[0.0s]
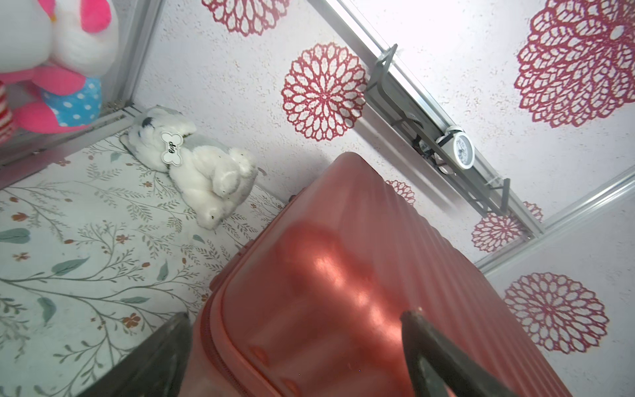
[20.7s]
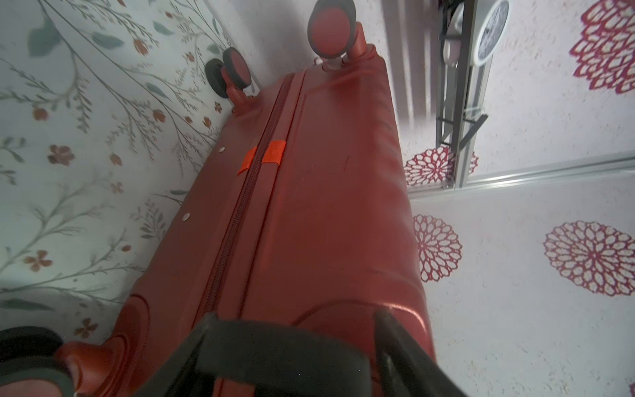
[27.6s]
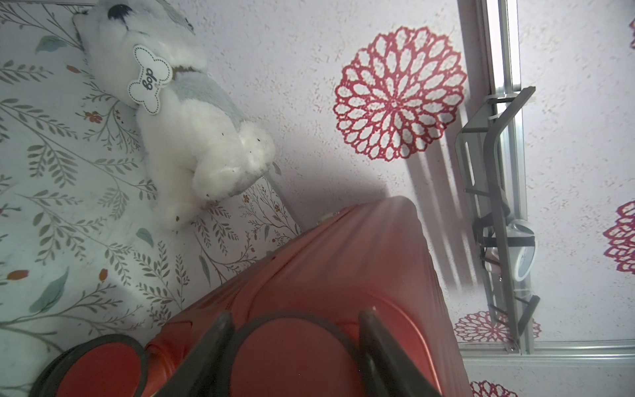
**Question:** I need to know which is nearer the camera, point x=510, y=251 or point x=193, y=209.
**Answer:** point x=193, y=209

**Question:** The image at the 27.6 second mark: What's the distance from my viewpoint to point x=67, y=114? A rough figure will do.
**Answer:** approx. 22 cm

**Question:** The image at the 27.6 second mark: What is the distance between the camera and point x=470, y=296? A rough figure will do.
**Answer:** approx. 59 cm

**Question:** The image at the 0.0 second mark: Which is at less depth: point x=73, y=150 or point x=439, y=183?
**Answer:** point x=73, y=150

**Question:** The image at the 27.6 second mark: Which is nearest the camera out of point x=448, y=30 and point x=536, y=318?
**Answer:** point x=448, y=30

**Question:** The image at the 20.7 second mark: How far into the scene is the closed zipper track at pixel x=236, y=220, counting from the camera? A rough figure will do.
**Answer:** approx. 20 cm

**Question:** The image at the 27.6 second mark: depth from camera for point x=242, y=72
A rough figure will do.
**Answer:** approx. 41 cm

